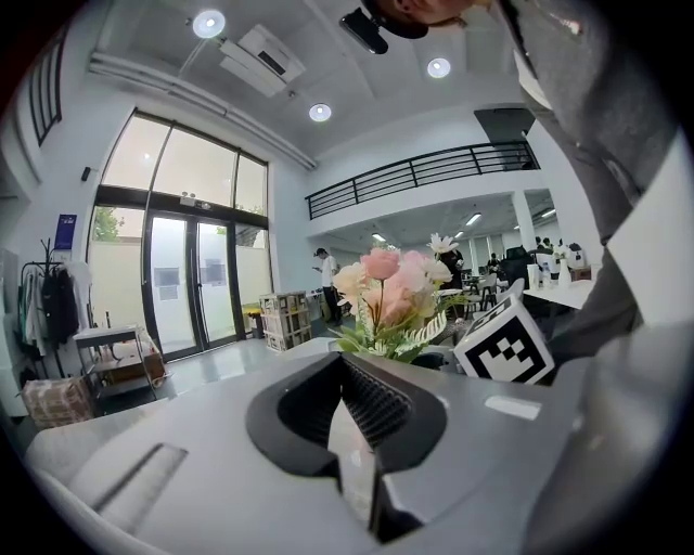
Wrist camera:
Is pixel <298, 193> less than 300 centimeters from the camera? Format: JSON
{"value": false}

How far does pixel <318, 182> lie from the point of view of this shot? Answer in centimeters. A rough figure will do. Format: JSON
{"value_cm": 461}

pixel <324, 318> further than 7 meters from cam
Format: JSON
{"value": false}

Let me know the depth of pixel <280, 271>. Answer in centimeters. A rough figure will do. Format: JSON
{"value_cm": 378}

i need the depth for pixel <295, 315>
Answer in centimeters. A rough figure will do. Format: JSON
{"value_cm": 254}

